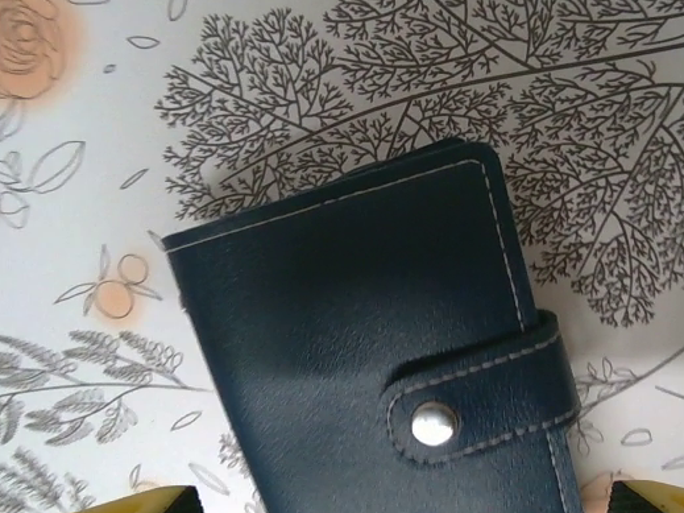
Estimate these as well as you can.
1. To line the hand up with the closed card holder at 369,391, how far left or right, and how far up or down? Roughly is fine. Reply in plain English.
Move 8mm to the left and 10mm up to align with the closed card holder at 369,391.
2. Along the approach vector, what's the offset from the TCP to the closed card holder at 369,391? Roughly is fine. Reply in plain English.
23mm ahead.
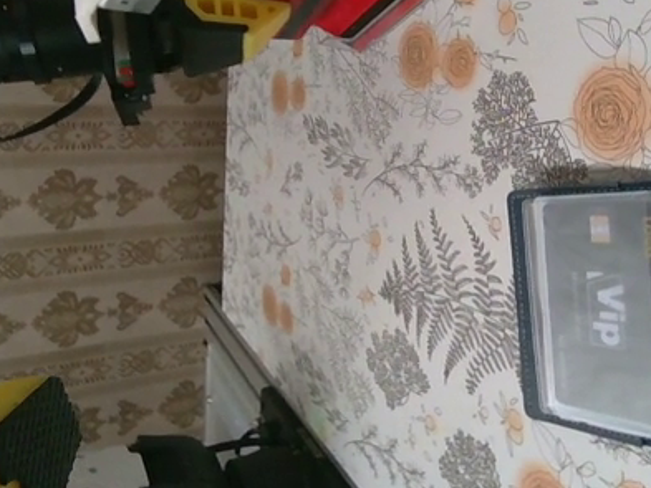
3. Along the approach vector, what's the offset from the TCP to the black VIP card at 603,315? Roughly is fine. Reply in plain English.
142mm ahead.
